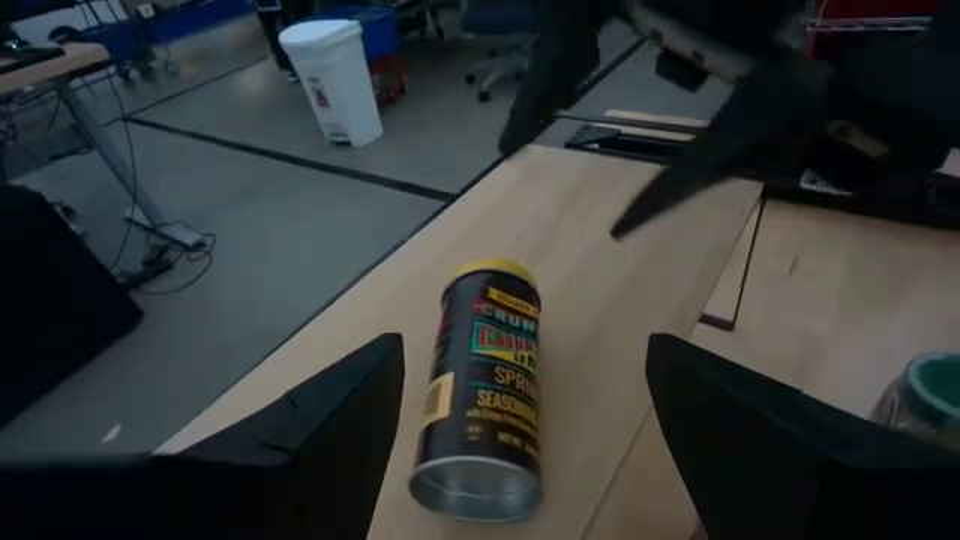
After a 1 inch push forward along its pointing axis, is the end effector still shy of the jar at x=480, y=398?
yes
Going by the picture from the wrist, should the gripper shift up or shift down to point at the jar at x=480, y=398?
down
How far to the side of the end effector does the jar at x=480, y=398 lie?
left 0.4 inches
